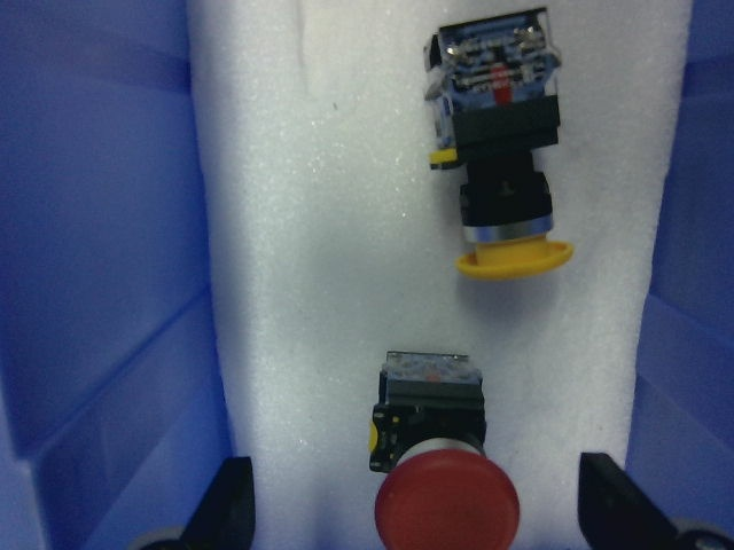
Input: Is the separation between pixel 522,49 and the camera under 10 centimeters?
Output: no
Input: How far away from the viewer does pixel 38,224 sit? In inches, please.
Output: approx. 4.3 inches
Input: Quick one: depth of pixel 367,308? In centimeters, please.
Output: approx. 20.5 centimeters
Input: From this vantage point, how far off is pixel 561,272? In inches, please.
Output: approx. 8.0 inches
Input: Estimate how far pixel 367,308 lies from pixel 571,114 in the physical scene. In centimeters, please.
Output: approx. 10.2 centimeters
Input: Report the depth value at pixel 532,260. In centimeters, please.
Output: approx. 17.0 centimeters
